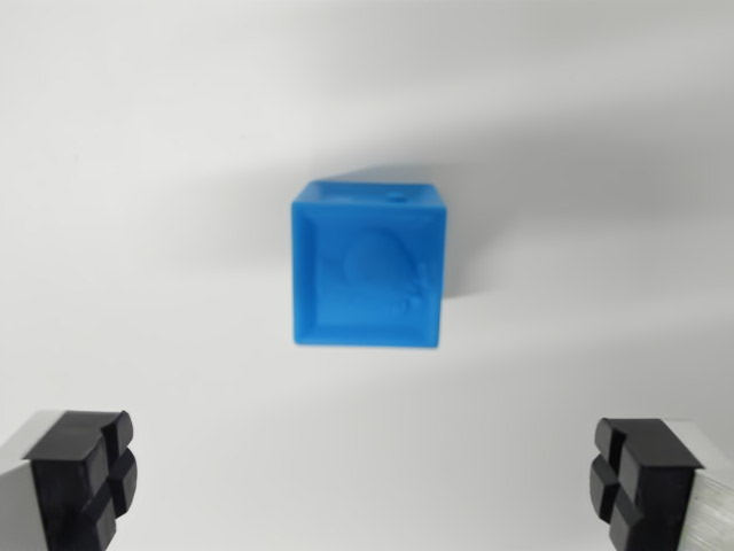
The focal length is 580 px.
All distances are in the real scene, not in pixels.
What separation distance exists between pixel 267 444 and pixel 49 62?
0.188 metres

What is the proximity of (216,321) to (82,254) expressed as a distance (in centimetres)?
6.3

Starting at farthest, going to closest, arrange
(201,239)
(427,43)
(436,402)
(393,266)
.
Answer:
1. (436,402)
2. (201,239)
3. (427,43)
4. (393,266)

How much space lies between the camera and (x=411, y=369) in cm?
26.8

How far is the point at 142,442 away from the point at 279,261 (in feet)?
0.372

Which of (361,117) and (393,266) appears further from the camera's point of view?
(361,117)

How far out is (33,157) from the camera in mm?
241

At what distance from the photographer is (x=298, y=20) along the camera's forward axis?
0.225 meters

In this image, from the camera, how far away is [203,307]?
0.851ft

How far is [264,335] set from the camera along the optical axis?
263mm

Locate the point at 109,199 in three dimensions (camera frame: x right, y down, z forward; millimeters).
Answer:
(-112, -33, 246)

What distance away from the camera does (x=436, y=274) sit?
0.202 meters

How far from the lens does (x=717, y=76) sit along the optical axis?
23.1 centimetres

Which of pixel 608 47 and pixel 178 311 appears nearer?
pixel 608 47

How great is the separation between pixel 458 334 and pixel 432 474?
0.074 meters

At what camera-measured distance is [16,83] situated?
0.762 ft

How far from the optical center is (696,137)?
23.7 cm

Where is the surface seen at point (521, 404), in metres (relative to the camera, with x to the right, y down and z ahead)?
(0.068, 0.060, 0.273)

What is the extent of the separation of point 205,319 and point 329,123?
0.103m

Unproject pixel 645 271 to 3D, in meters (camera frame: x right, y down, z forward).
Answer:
(0.117, -0.003, 0.254)

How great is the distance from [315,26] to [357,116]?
3.7cm

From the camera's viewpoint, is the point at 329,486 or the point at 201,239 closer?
the point at 201,239

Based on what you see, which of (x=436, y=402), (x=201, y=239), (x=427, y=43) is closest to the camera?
(x=427, y=43)
